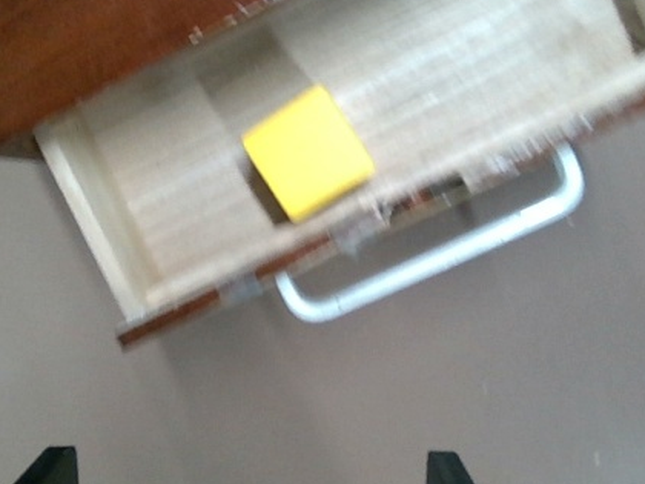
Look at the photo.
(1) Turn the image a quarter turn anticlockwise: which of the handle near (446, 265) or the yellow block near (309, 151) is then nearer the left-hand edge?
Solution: the yellow block
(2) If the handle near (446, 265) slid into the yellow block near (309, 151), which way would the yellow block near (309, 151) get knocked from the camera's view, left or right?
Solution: left
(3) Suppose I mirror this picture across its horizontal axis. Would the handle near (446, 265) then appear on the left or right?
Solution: right
